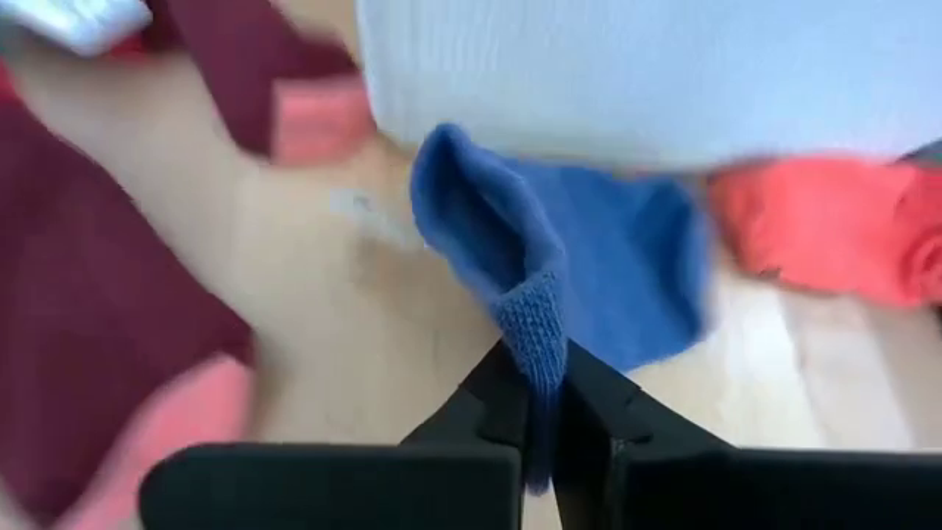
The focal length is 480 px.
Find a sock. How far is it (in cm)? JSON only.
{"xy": [829, 218], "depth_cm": 21.1}
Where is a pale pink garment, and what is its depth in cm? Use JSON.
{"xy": [195, 412], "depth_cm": 13.5}
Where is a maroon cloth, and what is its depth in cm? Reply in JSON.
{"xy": [112, 321], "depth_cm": 14.1}
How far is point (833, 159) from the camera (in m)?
0.21
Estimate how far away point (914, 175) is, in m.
0.22
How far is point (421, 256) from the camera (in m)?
0.19
